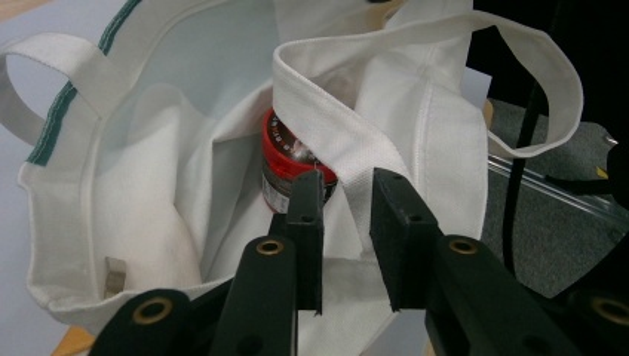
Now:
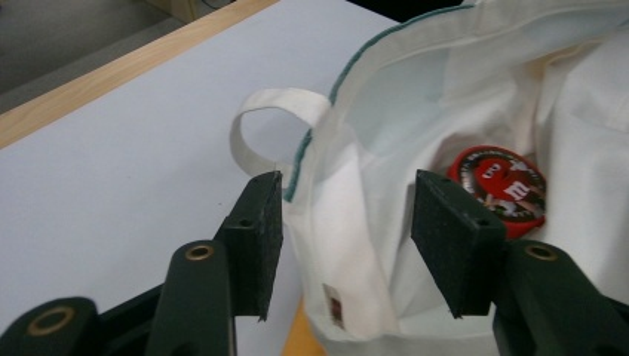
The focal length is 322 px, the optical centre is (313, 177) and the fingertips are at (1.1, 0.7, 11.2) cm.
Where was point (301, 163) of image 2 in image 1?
[64, 121]
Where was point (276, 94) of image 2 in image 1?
[25, 38]
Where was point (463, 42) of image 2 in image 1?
out of view
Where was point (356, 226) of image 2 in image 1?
[162, 192]
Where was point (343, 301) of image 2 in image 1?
[131, 272]
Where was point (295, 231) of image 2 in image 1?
[53, 199]
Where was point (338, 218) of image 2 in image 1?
[144, 187]
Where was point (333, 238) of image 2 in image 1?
[132, 208]
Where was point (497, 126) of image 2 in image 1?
[333, 78]
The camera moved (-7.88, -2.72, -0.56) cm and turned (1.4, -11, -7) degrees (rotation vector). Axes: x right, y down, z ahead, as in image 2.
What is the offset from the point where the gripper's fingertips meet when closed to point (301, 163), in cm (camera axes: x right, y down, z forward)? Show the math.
In image 1: (64, 121)
Lens distortion: small
With the camera's turn undone = (64, 121) rotated by (-1.4, 11, 7) degrees = (159, 112)
Disparity in x = 159 - 301 = -142 px
Pixels from centre = 159 - 313 = -154 px
Depth = (focal length * move right - pixels from centre * move ahead) / disparity = (322 * (-7.88) - (-154) * (-0.56)) / (-142) = (-2537.36 - 86.24) / (-142) = -2623.6 / (-142) = 18.5 cm
Right of the camera = (x - centre x) * depth / focal length = (301 - 313) * 18.5 / 322 = -0.7 cm
Down from the camera = (y - centre y) * depth / focal length = (163 - 177) * 18.5 / 322 = -0.8 cm
From the fingertips = (right, down, depth) - fingertips = (-0.7, -0.8, 18.5) - (1.1, 0.7, 11.2) = (-1.8, -1.5, 7.3) cm
Would closing now pinch that exact spot? no
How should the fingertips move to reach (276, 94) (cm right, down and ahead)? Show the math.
In image 1: (25, 38)
Lens distortion: small
With the camera's turn undone = (25, 38) rotated by (-1.4, 11, 7) degrees = (138, 38)
Disparity in x = 138 - 276 = -138 px
Pixels from centre = 138 - 313 = -175 px
Depth = (focal length * move right - pixels from centre * move ahead) / disparity = (322 * (-7.88) - (-175) * (-0.56)) / (-138) = (-2537.36 - 98) / (-138) = -2635.36 / (-138) = 19.1 cm
Right of the camera = (x - centre x) * depth / focal length = (276 - 313) * 19.1 / 322 = -2.2 cm
Down from the camera = (y - centre y) * depth / focal length = (94 - 177) * 19.1 / 322 = -4.9 cm
From the fingertips = (right, down, depth) - fingertips = (-2.2, -4.9, 19.1) - (1.1, 0.7, 11.2) = (-3.3, -5.6, 7.9) cm
Would closing now pinch that exact spot? no
